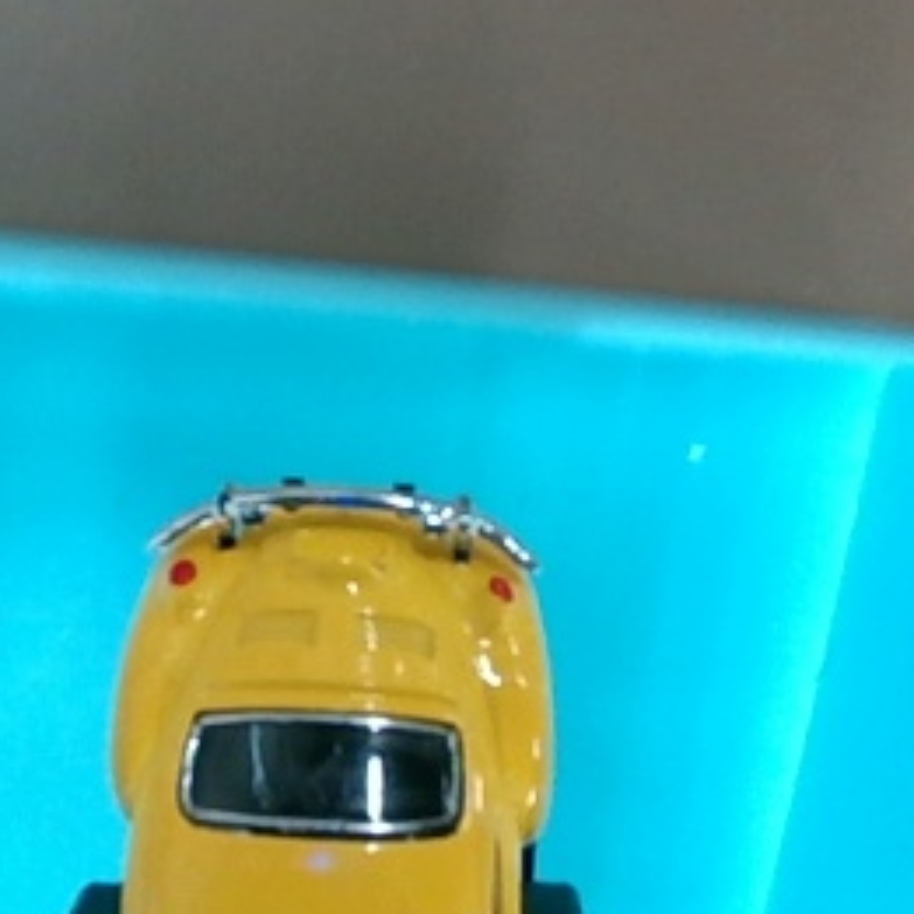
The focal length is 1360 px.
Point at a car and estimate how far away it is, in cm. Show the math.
Pixel: (334, 730)
Edges: (129, 874), (525, 879)
Apparent span = sqrt((525 - 129)^2 + (879 - 874)^2) = 396 px
Actual span ≈ 3.8 cm
Depth = focal length * actual span / apparent span = 1360 * 3.8 / 396 = 13.1 cm
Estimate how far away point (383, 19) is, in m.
0.28
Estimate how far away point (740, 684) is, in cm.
34.9
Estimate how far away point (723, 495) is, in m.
0.33
